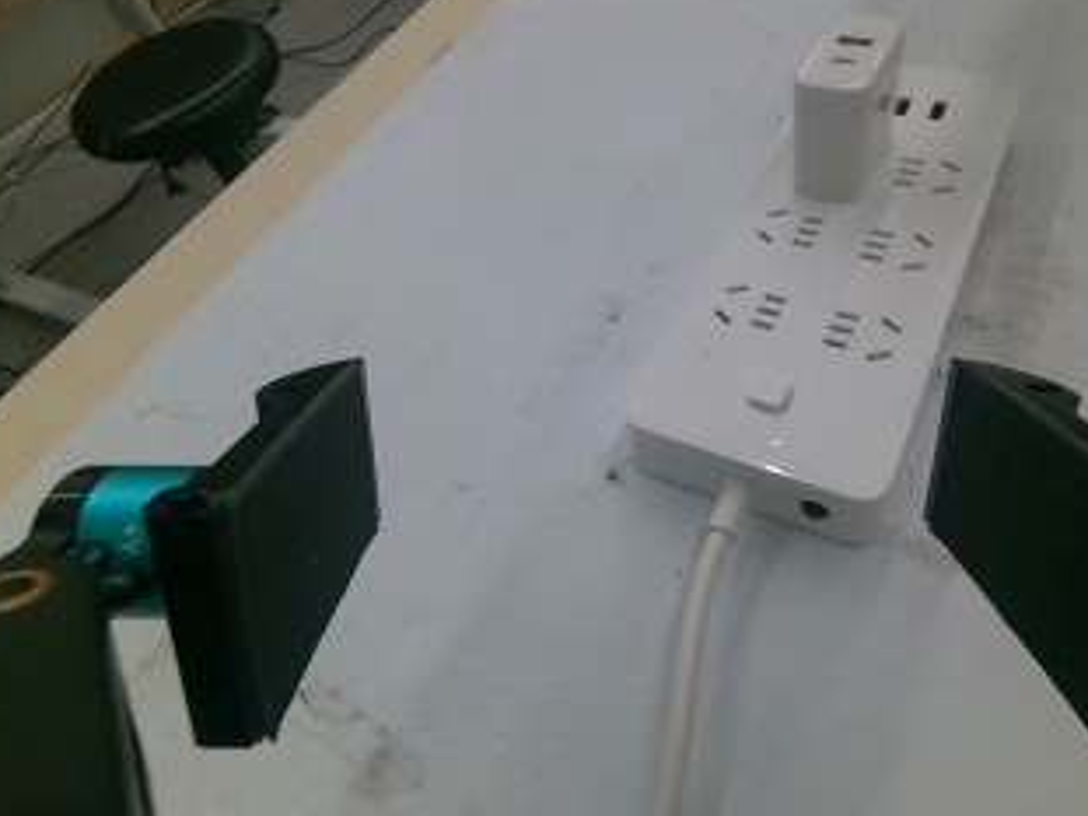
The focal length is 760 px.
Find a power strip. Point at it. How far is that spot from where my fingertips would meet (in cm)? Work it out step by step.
Where the fingertips would meet: pixel (649, 446), depth ≈ 11.4 cm
Power strip: pixel (778, 404), depth ≈ 23.9 cm
Forward = object depth - fingertip depth = 23.9 - 11.4 = 12.5 cm
Right of the fingertips ≈ 5.1 cm
Down from the fingertips ≈ -0.5 cm
Straight-line distance = sqrt(forward^2 + right^2 + down^2) = sqrt(12.5^2 + 5.1^2 + (-0.5)^2) = 13.5 cm
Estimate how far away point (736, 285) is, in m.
0.276
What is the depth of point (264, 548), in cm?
7.6
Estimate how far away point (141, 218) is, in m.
1.755
